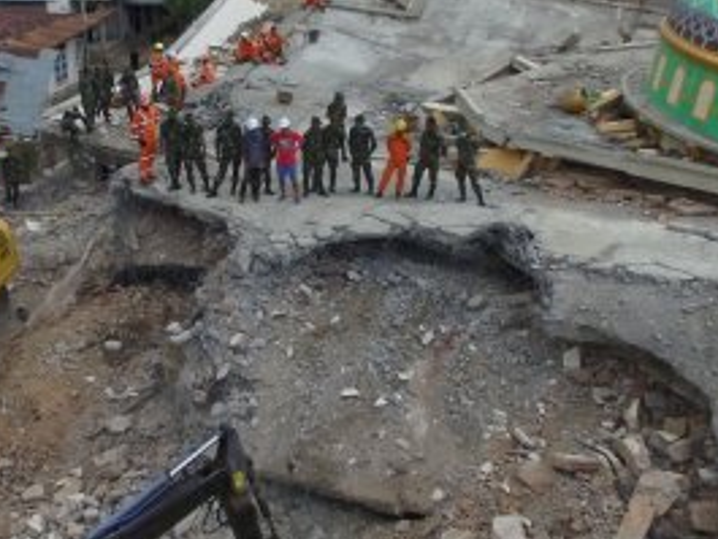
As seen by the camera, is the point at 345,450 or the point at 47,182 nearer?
the point at 345,450

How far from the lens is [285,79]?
827 inches

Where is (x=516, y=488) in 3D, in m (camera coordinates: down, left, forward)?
(2.03, -1.44, 10.54)

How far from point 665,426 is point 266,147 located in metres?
6.13

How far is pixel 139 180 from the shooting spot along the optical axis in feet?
50.8

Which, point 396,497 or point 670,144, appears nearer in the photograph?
point 396,497

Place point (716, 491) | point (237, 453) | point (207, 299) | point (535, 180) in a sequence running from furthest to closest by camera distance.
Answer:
point (535, 180) > point (207, 299) > point (716, 491) > point (237, 453)

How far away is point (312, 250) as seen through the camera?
1338 centimetres

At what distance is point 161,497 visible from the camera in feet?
25.1

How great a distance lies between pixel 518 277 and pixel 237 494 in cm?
613

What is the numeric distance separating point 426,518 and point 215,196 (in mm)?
6211

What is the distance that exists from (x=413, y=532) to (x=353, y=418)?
5.04 ft

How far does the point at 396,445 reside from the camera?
1092 cm

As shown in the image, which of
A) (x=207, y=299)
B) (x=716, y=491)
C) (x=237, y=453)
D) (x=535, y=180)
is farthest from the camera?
(x=535, y=180)

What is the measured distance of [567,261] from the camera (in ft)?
42.0

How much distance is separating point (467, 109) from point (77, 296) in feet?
23.5

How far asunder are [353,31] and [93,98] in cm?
734

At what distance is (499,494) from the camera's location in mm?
10481

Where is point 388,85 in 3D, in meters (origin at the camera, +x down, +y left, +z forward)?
(-3.40, -0.52, 21.24)

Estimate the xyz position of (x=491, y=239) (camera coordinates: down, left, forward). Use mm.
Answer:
(-340, -1533, 13468)

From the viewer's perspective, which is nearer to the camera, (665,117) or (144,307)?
(144,307)

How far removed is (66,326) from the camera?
14.1 metres

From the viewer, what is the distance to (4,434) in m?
12.2
